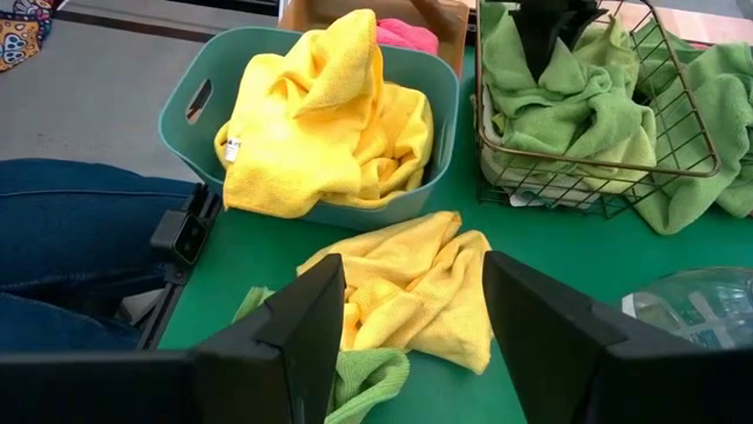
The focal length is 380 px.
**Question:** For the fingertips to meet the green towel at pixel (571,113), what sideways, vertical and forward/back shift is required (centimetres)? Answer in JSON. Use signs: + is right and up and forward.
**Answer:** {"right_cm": 17.9, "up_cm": 1.4, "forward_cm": 28.1}

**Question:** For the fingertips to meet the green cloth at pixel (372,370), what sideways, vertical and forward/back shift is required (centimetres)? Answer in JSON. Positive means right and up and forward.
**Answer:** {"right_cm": -1.2, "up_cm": -17.0, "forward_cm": 14.4}

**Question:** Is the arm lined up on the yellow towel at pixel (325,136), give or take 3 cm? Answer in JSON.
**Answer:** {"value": false}

